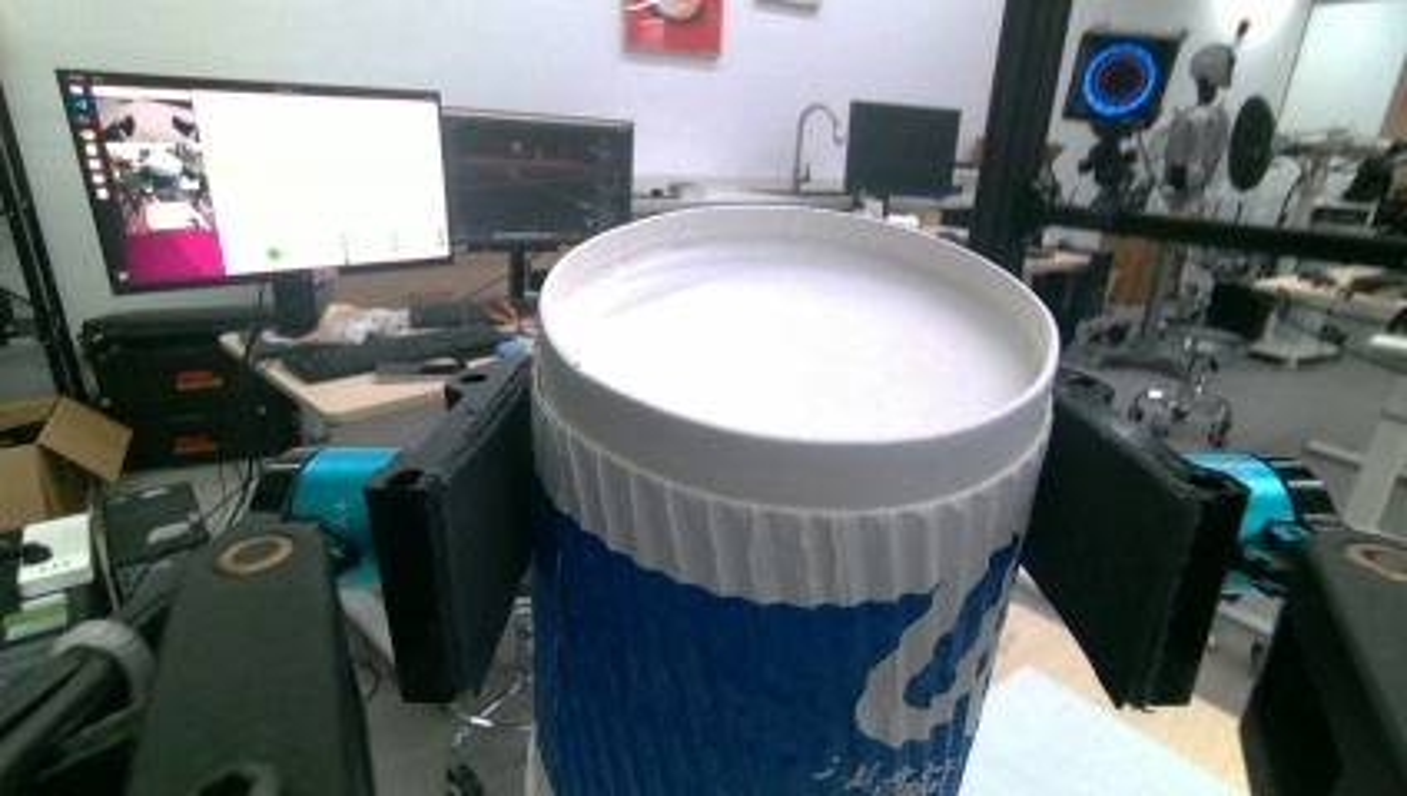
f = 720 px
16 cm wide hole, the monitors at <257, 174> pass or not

no

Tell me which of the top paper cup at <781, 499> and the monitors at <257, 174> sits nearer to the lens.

top paper cup

